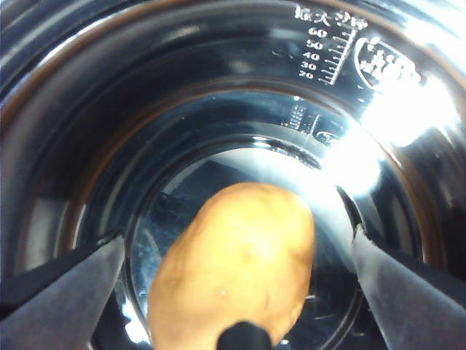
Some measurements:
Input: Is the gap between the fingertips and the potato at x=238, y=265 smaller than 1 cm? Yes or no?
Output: no
